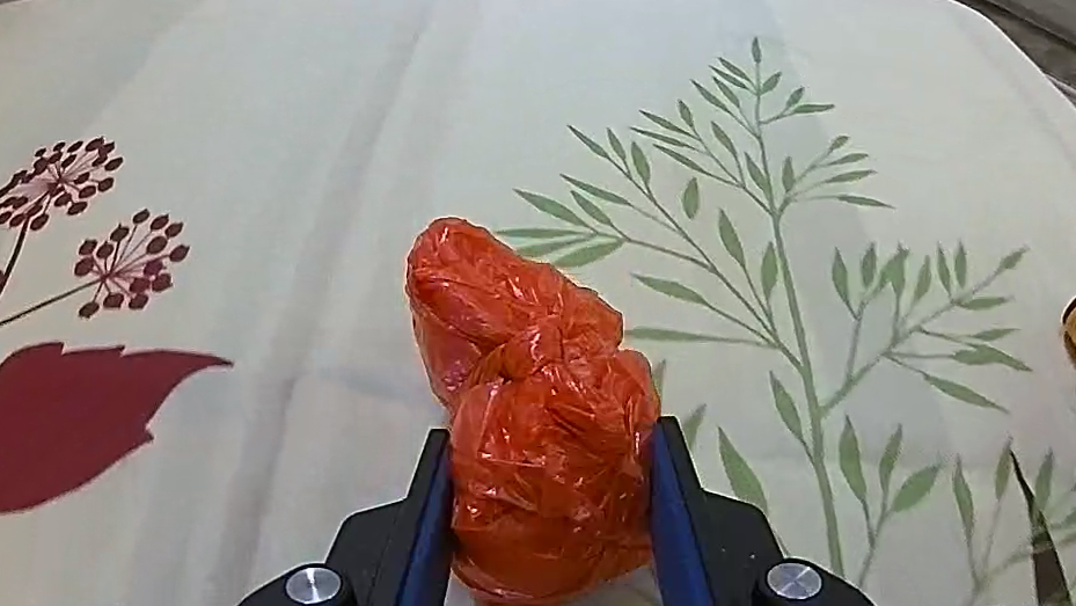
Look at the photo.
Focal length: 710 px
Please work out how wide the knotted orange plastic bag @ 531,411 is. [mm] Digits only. 34
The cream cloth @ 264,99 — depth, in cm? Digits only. 24.6
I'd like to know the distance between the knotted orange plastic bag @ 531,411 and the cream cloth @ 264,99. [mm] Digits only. 193
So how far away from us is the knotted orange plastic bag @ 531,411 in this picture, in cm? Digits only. 10.9
